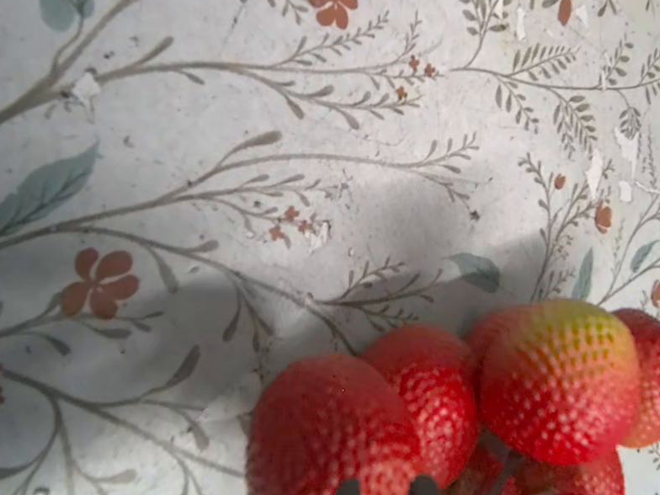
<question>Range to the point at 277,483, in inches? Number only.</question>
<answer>4.7</answer>
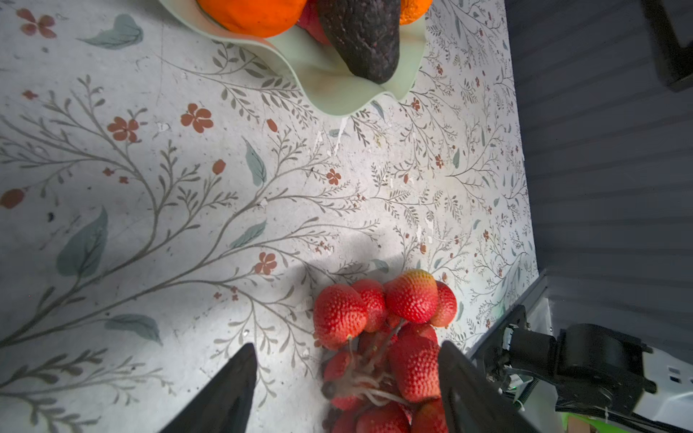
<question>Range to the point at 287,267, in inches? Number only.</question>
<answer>7.1</answer>
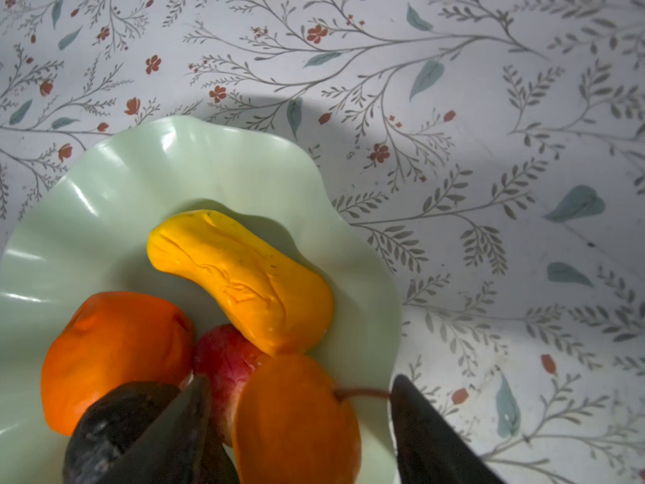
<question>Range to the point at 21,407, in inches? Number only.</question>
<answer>5.5</answer>
